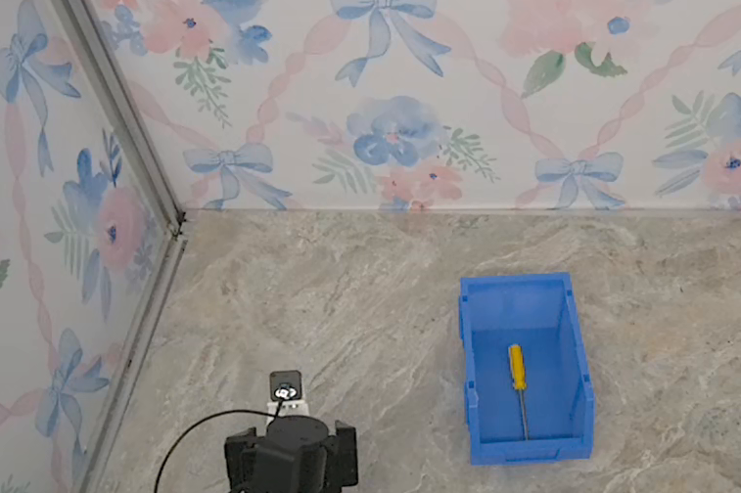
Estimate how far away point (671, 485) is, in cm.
93.1
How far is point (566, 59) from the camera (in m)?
1.041
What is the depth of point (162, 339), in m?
1.071
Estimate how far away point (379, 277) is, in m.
1.143
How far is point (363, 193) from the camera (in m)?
1.232
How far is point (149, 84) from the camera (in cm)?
107.3
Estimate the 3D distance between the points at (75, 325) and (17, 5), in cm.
39.9
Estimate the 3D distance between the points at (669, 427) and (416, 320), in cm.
39.3
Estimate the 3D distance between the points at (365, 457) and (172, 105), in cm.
60.2
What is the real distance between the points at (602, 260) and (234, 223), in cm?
61.0
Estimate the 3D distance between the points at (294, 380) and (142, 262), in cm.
57.7
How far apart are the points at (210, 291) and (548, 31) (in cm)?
63.2
